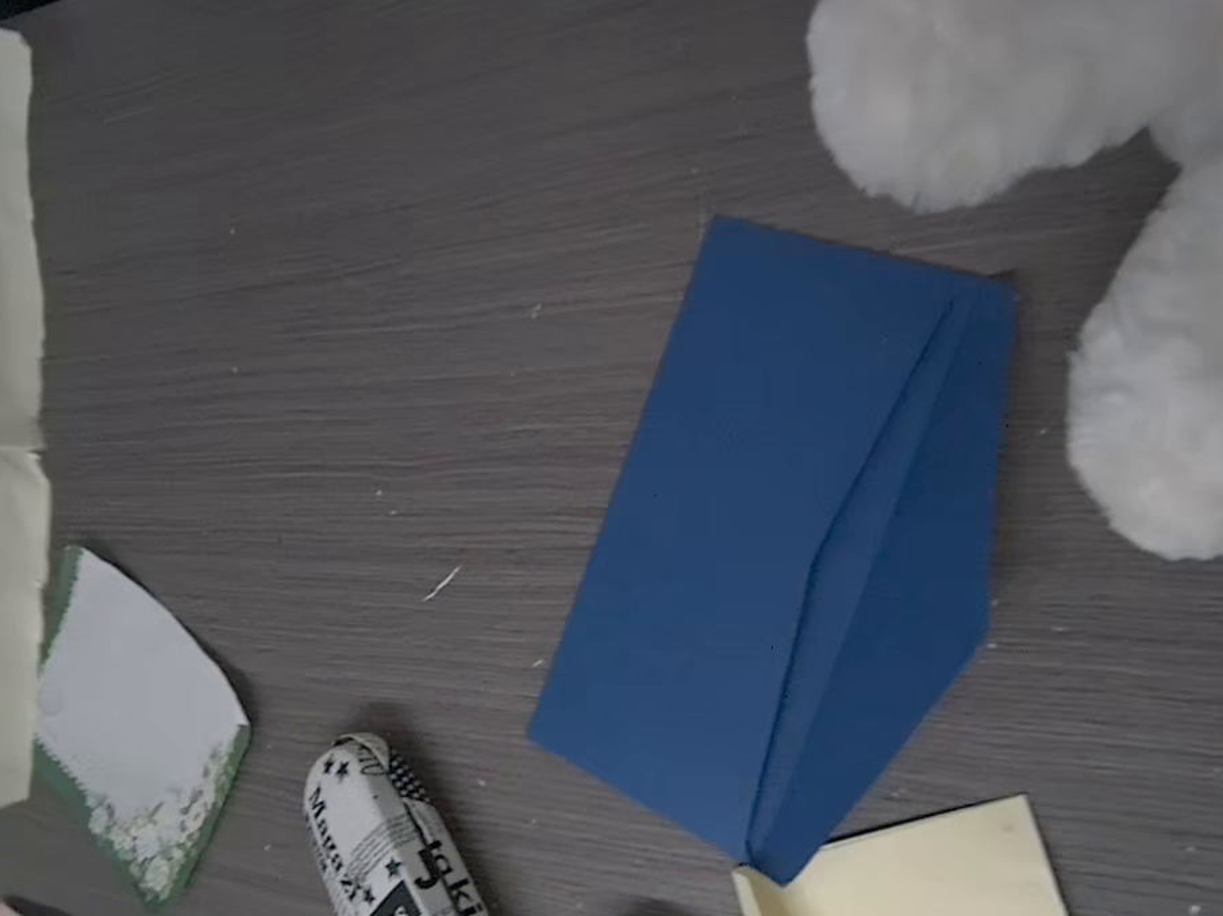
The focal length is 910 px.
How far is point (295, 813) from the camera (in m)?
0.449
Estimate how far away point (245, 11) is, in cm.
51.0
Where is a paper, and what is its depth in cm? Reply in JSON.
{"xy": [776, 628], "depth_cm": 34.8}
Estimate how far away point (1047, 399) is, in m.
0.314
